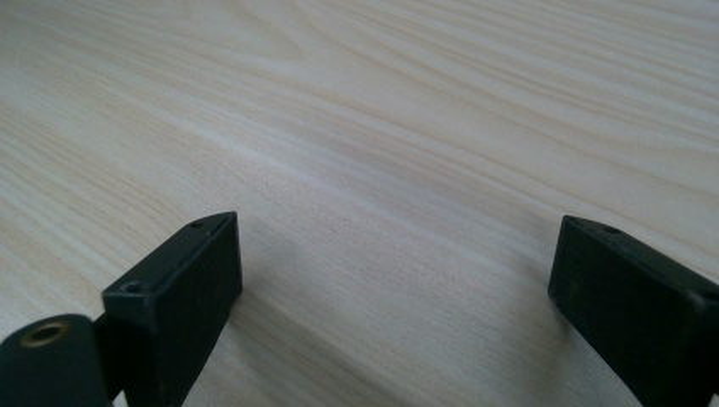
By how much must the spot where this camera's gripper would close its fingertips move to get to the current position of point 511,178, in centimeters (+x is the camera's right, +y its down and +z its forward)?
(4.0, -1.4, 0.6)

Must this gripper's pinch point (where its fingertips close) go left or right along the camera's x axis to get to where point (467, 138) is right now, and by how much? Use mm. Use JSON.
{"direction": "right", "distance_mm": 28}

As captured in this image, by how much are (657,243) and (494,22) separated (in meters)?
0.104

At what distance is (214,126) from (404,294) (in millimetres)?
85

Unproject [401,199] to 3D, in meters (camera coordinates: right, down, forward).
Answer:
(0.013, -0.001, 0.115)

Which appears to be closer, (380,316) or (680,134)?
(380,316)

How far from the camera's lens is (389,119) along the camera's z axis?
0.129 meters

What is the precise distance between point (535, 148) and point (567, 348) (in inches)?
2.50

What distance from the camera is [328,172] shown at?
0.119 meters

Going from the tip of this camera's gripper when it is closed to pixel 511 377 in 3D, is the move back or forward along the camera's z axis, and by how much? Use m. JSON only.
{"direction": "back", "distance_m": 0.021}

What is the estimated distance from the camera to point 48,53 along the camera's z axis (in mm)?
144

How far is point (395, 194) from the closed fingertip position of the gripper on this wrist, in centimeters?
1.0

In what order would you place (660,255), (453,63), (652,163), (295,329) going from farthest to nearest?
(453,63) > (652,163) > (295,329) > (660,255)

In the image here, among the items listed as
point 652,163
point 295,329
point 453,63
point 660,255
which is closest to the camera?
point 660,255

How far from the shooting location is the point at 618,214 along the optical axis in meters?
0.112

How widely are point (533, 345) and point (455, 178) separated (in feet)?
0.171

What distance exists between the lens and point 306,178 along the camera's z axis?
118mm

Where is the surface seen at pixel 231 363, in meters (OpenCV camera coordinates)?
(-0.032, 0.040, 0.092)

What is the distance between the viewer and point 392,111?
131mm

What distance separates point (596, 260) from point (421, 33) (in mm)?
115

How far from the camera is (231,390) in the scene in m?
0.089

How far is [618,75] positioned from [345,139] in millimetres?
108

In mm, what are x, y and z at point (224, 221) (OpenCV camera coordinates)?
(-29, 4, 78)

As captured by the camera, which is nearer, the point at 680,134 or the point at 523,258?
the point at 523,258

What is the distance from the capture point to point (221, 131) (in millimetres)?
127

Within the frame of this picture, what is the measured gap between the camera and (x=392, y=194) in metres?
0.115
